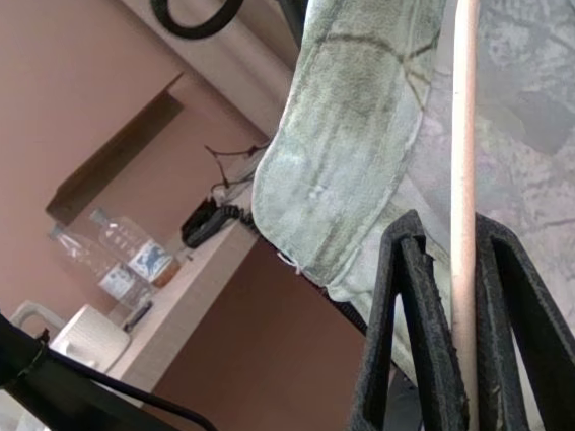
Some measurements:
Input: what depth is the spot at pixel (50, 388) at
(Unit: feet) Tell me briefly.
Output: 0.9 feet or so.
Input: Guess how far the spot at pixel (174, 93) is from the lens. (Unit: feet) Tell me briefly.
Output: 5.2 feet from the camera.
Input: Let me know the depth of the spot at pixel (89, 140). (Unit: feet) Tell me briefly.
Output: Somewhere near 4.8 feet.
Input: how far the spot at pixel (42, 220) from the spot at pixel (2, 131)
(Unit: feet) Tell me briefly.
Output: It's about 0.6 feet.
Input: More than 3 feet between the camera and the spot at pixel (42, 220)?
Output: yes
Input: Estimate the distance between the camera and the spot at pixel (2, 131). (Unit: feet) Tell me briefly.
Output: The camera is 4.6 feet from the spot at pixel (2, 131).
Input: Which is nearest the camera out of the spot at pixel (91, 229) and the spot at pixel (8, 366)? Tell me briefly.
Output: The spot at pixel (8, 366) is closest.
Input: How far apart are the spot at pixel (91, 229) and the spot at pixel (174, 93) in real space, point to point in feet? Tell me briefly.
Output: They're about 1.3 feet apart.
